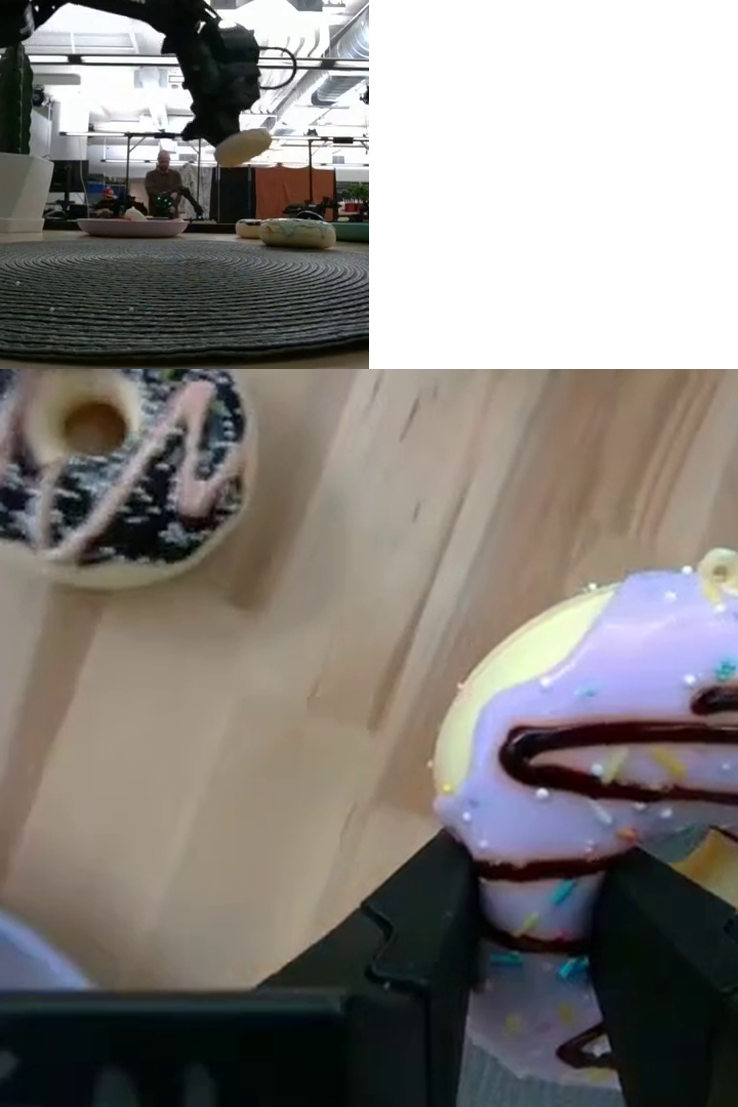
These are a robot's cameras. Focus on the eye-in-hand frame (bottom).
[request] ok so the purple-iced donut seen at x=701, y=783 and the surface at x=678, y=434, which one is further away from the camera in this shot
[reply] I'd go with the surface at x=678, y=434.
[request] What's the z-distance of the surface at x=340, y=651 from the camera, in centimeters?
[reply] About 22.2cm.
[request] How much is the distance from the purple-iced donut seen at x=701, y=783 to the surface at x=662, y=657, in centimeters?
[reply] About 1.7cm.
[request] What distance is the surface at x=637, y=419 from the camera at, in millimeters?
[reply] Maybe 228mm.
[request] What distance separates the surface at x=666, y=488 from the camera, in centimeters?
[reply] Roughly 23.1cm from the viewpoint.
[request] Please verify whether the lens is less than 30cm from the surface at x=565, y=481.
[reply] yep
